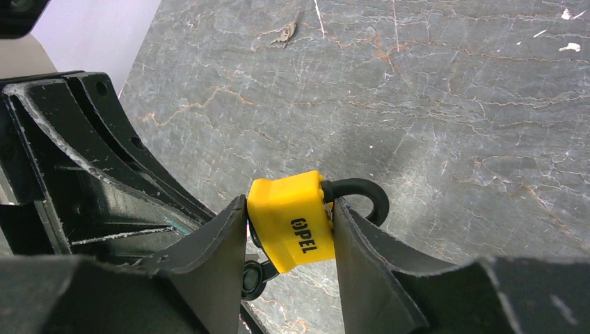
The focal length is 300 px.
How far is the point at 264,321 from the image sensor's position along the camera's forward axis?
1.050ft

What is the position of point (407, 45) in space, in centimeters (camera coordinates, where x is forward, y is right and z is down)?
(27.4, 10.4, -11.2)

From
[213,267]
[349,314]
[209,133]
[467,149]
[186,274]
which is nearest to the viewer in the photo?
[186,274]

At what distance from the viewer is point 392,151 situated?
267 mm

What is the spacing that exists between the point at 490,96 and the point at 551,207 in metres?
0.090

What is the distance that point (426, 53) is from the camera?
0.862ft

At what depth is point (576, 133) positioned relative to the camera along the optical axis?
199 millimetres

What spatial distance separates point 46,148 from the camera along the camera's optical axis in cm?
13.3

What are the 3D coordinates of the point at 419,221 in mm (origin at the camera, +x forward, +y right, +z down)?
(246, 104, 44)

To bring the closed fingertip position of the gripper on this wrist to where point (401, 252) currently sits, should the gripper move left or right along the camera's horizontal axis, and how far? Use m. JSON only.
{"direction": "right", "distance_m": 0.030}

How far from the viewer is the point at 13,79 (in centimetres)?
13.1

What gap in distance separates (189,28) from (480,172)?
0.469m

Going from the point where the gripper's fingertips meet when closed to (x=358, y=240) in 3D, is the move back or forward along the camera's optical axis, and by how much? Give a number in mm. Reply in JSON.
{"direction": "back", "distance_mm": 59}

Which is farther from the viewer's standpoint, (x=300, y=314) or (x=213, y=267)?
(x=300, y=314)

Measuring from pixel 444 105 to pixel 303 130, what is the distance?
140mm

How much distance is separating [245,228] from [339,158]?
0.595 ft

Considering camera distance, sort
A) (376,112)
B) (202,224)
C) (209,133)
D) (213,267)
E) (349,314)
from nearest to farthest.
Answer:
(213,267), (349,314), (202,224), (376,112), (209,133)

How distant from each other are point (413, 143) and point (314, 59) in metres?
0.148

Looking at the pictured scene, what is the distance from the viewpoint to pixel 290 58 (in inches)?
13.87

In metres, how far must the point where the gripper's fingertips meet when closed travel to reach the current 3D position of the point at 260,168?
0.208

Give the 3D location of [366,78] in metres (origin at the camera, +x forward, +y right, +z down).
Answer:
(0.293, 0.071, -0.088)

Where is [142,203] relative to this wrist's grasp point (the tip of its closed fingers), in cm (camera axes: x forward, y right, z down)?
(0.2, -7.5, 0.1)

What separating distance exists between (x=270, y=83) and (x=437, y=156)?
0.210 m

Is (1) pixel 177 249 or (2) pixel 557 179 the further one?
(2) pixel 557 179

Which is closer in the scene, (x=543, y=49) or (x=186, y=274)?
(x=186, y=274)

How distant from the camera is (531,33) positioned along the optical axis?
221mm

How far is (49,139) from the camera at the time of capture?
0.134m
